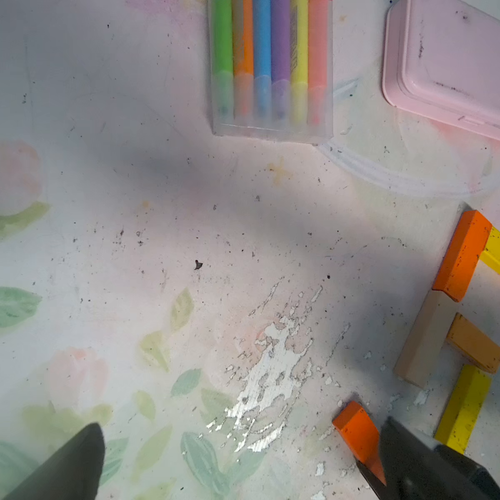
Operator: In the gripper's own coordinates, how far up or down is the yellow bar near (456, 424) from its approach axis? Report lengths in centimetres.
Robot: 18.2 cm down
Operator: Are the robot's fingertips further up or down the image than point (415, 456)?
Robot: up
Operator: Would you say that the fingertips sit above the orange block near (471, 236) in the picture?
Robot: no
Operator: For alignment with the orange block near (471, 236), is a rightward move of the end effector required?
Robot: yes
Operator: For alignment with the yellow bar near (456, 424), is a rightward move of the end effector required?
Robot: yes
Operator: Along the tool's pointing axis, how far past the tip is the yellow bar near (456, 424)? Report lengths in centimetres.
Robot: about 12.9 cm
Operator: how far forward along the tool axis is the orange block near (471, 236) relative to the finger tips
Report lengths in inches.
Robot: about 8.1 in
